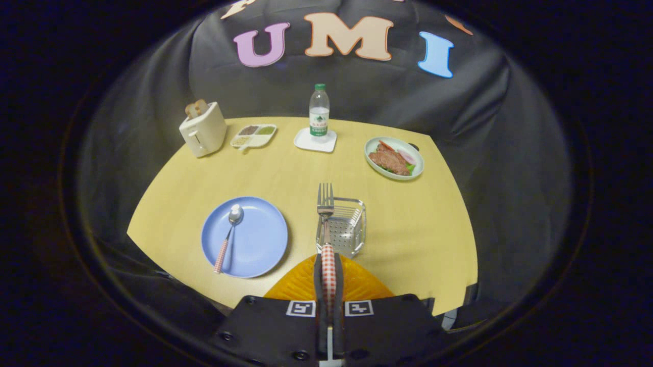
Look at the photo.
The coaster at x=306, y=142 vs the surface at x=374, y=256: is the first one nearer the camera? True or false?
false
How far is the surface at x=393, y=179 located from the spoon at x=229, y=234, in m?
roughly 0.460 meters
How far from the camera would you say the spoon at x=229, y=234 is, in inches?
roughly 12.5 inches
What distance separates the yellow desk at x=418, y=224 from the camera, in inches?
roughly 14.3 inches
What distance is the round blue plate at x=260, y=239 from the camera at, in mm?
roughly 321 millimeters
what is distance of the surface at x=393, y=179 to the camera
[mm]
roughly 459 millimeters
